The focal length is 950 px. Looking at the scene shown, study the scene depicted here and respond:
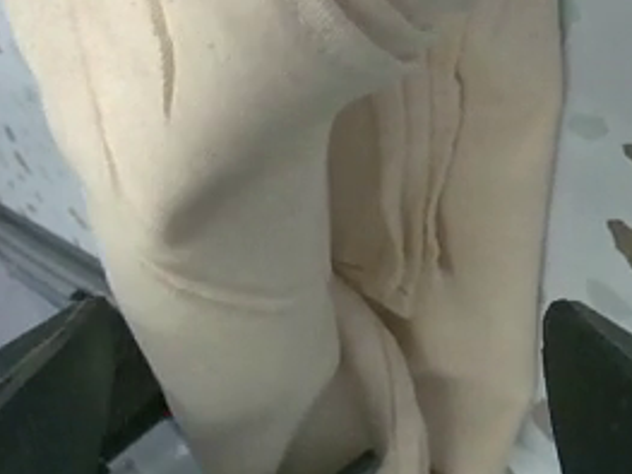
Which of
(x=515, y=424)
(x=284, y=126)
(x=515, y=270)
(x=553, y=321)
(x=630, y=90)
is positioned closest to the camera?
(x=553, y=321)

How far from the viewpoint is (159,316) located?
0.677 ft

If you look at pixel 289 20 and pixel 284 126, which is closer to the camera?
pixel 289 20

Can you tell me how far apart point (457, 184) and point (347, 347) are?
0.176 ft

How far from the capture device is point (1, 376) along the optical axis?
10.8 cm

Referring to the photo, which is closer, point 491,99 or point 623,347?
point 623,347

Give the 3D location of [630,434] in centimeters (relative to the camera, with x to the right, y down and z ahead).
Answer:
(3.5, 2.2, 10.5)

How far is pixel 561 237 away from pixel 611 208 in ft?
0.077

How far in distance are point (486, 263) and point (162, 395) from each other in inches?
4.13

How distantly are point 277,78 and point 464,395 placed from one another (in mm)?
169

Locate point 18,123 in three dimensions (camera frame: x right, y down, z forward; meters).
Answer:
(-0.184, -0.070, 0.586)

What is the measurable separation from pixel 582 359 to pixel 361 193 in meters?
0.121

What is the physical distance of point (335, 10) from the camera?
0.138 metres

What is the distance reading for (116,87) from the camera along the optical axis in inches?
6.81

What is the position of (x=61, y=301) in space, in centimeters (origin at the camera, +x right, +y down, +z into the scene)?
(-20.5, 5.2, 77.0)

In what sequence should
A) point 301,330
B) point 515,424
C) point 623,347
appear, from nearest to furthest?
point 623,347
point 301,330
point 515,424

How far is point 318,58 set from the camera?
0.145m

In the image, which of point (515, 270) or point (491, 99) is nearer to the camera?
point (491, 99)

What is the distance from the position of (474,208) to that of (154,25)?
0.375 ft

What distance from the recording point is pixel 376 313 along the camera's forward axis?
0.275 meters

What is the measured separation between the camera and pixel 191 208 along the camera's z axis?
17.9 cm

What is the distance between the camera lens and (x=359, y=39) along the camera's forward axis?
5.55 inches

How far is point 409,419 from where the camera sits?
0.933 feet
